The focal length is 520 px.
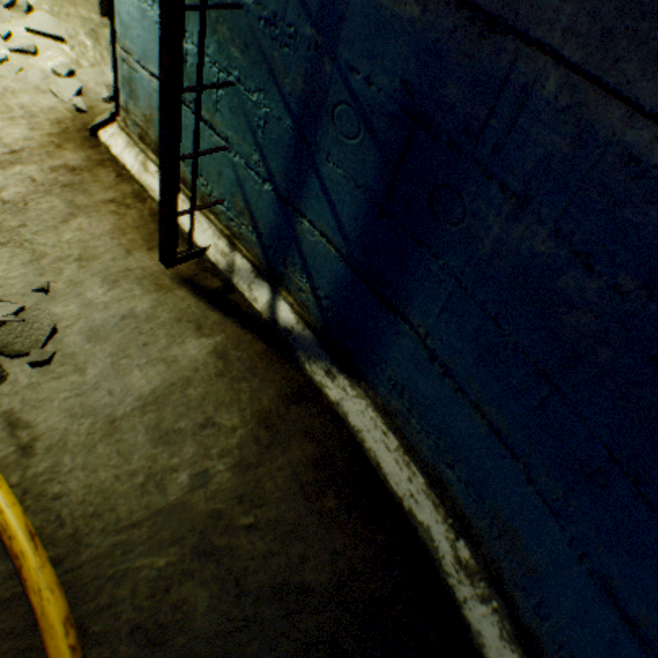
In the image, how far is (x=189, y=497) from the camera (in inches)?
76.0

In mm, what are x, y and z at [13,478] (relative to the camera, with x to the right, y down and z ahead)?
(-1033, 476, 1856)

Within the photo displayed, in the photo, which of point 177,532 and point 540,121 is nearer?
point 540,121

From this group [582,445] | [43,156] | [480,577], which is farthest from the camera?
[43,156]

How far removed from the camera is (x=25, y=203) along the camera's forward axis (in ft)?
8.63

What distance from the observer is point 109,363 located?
7.17 ft

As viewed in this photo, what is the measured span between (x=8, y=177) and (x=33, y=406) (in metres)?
1.40

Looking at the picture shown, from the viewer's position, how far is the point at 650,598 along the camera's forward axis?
1.26 meters

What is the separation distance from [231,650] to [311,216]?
1.45 meters

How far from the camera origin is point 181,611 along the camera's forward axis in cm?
172

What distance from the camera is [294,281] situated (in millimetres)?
2314

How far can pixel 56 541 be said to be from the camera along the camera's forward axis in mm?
1769

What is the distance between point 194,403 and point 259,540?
581mm

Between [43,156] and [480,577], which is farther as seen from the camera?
[43,156]

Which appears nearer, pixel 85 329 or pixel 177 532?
pixel 177 532

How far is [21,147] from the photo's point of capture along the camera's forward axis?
2891 millimetres

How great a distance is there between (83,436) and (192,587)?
660 millimetres

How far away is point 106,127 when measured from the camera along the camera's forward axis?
9.95 ft

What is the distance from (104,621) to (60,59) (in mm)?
3445

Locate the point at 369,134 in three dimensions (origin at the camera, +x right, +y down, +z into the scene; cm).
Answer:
(13, -63, 161)

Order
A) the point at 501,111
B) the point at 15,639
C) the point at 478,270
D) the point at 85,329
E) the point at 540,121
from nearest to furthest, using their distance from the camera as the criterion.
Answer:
the point at 540,121 < the point at 501,111 < the point at 478,270 < the point at 15,639 < the point at 85,329

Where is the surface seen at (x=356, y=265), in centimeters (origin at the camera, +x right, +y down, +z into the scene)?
(11, -25, 193)

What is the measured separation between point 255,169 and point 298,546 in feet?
4.81
